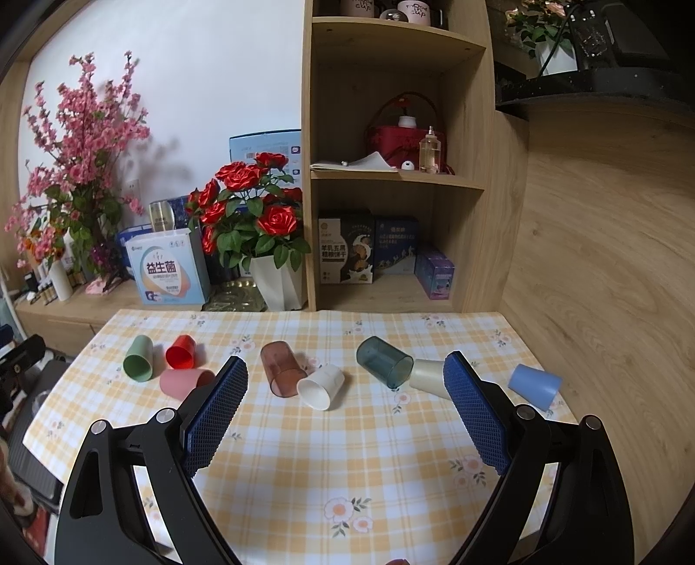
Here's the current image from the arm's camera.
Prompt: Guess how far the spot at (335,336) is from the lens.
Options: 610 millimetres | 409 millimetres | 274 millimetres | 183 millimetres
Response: 610 millimetres

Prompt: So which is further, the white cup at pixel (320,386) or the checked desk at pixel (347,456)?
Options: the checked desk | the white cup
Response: the white cup

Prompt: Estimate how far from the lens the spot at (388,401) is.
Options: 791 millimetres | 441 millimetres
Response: 441 millimetres

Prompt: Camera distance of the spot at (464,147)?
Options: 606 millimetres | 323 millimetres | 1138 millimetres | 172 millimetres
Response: 606 millimetres

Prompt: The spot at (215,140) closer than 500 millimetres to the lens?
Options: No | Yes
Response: No

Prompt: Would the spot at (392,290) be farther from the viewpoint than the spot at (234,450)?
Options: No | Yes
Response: Yes

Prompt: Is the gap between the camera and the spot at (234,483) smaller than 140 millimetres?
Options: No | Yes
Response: No

